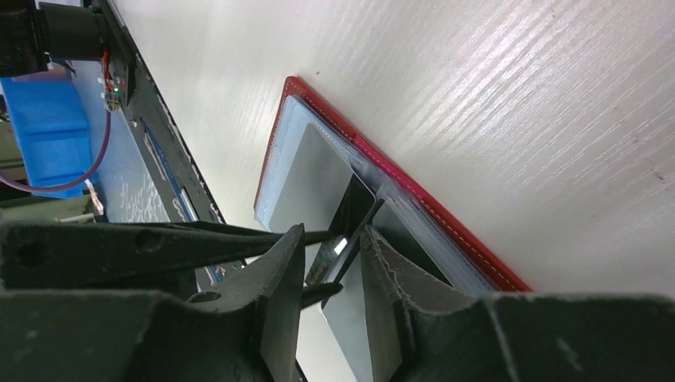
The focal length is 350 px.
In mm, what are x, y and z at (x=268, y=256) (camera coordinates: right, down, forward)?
(-21, 20, 105)

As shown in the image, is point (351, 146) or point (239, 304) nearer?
point (239, 304)

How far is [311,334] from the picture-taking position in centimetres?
23.1

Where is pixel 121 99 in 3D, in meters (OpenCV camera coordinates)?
(-0.283, -0.123, 0.451)

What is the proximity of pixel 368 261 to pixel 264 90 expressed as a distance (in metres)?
0.137

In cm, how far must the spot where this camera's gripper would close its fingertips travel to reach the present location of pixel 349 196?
2.1

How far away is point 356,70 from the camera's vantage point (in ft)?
0.512

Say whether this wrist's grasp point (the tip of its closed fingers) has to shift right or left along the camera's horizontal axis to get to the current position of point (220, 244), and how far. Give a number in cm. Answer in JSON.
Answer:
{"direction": "left", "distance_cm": 4.6}

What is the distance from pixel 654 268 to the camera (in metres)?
0.093

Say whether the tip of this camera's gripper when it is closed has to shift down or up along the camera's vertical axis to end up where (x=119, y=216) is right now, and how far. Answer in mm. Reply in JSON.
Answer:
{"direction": "down", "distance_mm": 29}

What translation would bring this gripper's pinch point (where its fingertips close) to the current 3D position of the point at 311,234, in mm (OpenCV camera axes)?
(-10, 3, 15)

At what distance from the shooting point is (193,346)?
0.045m

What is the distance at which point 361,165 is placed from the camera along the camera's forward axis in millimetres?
153

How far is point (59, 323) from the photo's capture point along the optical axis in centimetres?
3.2

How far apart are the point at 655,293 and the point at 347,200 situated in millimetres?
111

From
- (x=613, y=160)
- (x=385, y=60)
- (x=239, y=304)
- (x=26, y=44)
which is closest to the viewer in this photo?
(x=239, y=304)

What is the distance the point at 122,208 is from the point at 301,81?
0.578m

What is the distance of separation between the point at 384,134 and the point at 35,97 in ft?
2.794

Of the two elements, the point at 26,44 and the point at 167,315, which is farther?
the point at 26,44

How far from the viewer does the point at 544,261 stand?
0.371 feet

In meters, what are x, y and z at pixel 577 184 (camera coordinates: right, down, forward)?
(0.072, -0.002, 0.102)

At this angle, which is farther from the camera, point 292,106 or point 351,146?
point 292,106

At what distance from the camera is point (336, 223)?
0.570 ft

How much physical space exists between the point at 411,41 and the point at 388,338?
4.23 inches

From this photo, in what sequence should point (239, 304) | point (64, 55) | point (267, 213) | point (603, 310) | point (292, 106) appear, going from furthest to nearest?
point (64, 55) → point (267, 213) → point (292, 106) → point (239, 304) → point (603, 310)

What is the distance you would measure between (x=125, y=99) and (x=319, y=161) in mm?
371

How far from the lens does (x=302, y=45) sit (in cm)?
17.9
